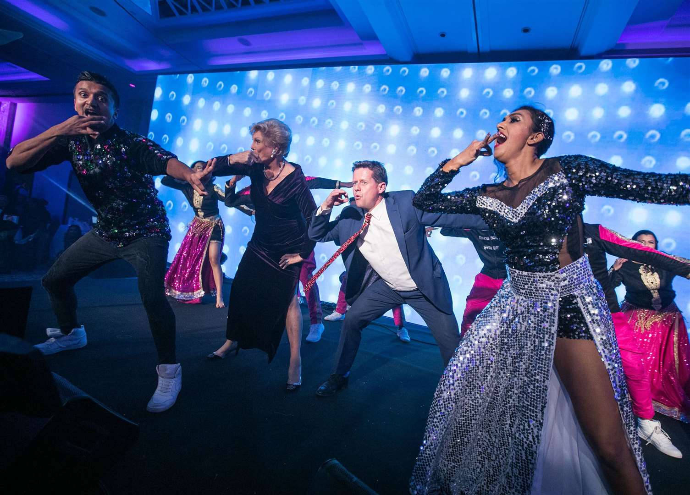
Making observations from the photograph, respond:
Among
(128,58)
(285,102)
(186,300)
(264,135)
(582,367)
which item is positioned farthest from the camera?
(128,58)

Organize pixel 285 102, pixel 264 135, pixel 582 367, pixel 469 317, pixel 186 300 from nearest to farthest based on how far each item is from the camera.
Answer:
pixel 582 367 < pixel 264 135 < pixel 469 317 < pixel 186 300 < pixel 285 102

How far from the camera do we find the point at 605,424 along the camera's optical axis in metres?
1.25

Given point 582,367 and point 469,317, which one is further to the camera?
point 469,317

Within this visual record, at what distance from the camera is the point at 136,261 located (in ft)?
7.22

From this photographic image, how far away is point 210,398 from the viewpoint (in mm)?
2295

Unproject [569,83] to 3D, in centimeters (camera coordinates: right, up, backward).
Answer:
(293, 214, -454)

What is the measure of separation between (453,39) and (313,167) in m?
2.78

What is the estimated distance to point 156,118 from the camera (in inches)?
293

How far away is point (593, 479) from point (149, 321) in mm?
2322

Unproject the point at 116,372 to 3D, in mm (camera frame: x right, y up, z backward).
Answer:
(-1647, -904, -2504)

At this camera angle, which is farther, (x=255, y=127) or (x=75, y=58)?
(x=75, y=58)

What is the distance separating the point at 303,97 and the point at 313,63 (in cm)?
75

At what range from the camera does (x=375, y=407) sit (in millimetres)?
2412

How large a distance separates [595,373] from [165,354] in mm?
2270

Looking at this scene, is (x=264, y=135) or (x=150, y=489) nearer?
(x=150, y=489)

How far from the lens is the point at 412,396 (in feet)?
8.72

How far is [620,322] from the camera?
2.42 metres

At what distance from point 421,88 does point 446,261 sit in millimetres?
2636

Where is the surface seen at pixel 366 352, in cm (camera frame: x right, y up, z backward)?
(22, -112, -369)

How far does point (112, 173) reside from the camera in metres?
2.18

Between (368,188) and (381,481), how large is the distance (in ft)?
5.87

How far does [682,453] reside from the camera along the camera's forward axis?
2.17 metres
